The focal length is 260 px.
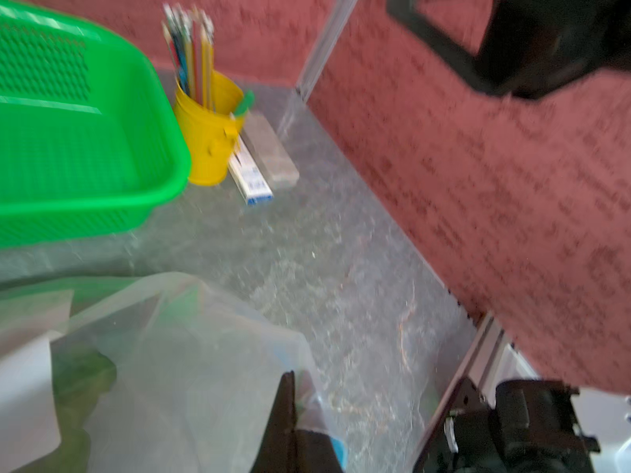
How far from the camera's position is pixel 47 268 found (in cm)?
23.8

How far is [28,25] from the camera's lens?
0.27 m

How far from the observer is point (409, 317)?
480 mm

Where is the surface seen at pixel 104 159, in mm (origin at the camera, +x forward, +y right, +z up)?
(323, -274, 94)

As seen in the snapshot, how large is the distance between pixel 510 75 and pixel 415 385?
38.4cm

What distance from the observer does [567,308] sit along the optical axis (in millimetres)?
533

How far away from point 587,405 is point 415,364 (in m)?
0.18

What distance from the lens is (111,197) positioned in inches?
8.27

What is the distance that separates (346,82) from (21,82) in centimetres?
64.3

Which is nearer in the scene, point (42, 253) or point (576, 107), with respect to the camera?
point (42, 253)

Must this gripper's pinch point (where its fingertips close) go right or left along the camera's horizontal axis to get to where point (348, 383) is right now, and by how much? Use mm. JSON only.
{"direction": "right", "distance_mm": 48}

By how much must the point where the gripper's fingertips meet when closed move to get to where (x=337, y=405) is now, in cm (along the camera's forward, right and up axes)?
(22.8, 3.2, -14.0)

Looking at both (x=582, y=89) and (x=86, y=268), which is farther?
(x=582, y=89)

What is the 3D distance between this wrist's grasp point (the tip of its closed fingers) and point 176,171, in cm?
24.3

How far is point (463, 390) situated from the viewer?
0.44m

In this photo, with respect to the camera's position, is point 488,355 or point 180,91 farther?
point 488,355

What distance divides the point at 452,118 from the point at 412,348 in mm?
442

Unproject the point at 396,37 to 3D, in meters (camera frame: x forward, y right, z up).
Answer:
(0.610, 0.179, 0.420)

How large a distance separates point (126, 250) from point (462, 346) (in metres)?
0.56

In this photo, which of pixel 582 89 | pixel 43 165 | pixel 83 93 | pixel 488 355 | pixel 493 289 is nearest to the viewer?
pixel 43 165

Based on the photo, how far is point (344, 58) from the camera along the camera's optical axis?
702 mm

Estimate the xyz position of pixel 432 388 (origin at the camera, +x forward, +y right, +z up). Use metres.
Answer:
(0.421, 0.176, -0.217)

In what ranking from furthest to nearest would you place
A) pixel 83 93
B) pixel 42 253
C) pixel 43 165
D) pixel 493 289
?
pixel 493 289 > pixel 83 93 > pixel 43 165 > pixel 42 253

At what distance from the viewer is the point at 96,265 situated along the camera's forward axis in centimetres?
26.2

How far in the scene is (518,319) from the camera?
58.9 cm

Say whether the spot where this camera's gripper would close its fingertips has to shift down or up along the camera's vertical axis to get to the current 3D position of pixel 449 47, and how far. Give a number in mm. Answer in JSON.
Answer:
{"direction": "up", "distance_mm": 152}

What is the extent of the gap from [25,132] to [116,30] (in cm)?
25.8
